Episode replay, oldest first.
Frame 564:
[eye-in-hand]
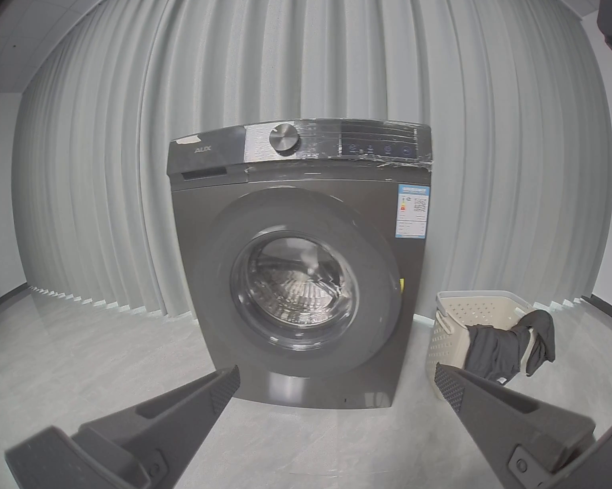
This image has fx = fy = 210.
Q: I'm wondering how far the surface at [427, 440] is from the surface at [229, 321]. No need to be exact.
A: 0.70m
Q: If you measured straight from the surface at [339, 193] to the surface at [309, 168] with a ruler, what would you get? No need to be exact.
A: 0.08m
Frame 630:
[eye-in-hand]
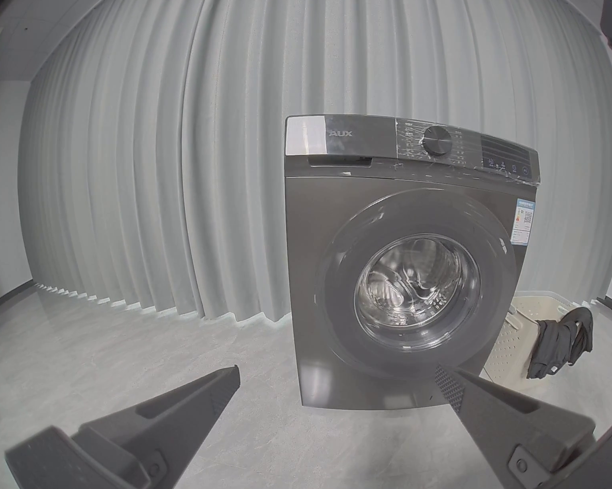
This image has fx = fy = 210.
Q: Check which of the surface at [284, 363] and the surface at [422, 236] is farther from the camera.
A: the surface at [284, 363]
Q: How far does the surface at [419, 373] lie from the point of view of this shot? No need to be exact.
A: 0.42m
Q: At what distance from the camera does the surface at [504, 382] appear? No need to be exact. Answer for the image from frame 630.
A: 0.46m
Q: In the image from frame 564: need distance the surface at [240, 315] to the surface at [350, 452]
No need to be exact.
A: 0.52m
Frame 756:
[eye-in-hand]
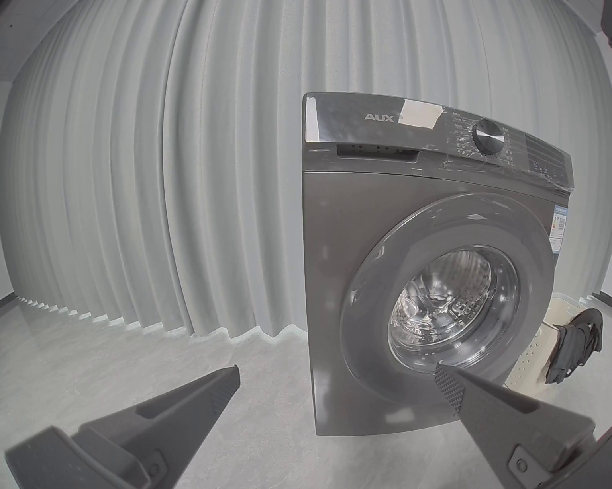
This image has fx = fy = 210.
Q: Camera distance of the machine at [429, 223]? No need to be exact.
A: 0.27m
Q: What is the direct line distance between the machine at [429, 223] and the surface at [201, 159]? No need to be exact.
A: 0.86m
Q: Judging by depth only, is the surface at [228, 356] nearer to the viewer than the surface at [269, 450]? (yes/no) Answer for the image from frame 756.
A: no
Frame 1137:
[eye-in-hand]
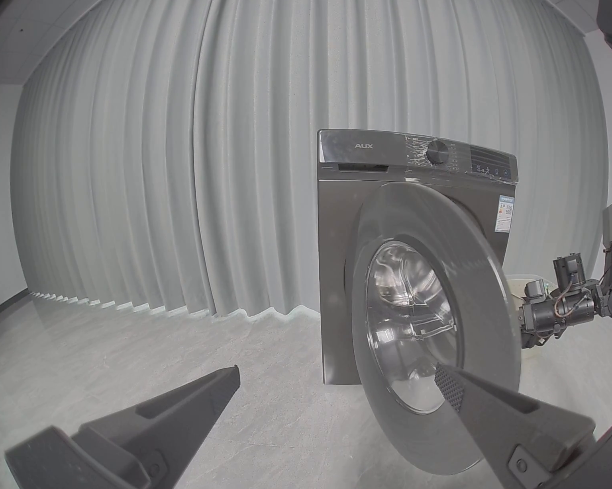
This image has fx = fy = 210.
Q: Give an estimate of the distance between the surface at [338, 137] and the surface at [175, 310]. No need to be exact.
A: 1.40m
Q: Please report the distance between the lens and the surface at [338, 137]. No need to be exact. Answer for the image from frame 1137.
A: 0.46m
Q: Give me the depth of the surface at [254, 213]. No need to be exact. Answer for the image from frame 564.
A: 0.41m
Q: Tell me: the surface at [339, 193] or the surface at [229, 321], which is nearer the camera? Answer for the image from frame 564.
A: the surface at [339, 193]
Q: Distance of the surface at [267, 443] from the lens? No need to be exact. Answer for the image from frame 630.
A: 0.46m
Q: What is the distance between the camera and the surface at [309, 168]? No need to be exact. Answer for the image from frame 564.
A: 0.40m
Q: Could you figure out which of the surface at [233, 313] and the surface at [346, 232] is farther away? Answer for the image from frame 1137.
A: the surface at [233, 313]
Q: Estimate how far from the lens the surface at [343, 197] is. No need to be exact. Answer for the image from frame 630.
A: 0.40m
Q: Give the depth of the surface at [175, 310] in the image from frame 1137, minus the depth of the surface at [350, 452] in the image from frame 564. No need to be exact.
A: 0.82m
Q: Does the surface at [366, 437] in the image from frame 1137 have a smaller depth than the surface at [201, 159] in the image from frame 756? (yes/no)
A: yes
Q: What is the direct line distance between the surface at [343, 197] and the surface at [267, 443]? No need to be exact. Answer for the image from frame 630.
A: 0.72m
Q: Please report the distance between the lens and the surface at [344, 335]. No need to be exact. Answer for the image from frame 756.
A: 0.32m
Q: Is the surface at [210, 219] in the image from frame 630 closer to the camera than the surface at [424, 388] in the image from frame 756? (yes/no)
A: no
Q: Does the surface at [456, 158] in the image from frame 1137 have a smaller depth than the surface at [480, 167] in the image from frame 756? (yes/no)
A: no
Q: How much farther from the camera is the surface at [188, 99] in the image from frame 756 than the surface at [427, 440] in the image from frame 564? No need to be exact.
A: 0.35m
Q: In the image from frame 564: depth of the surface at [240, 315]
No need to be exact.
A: 0.49m
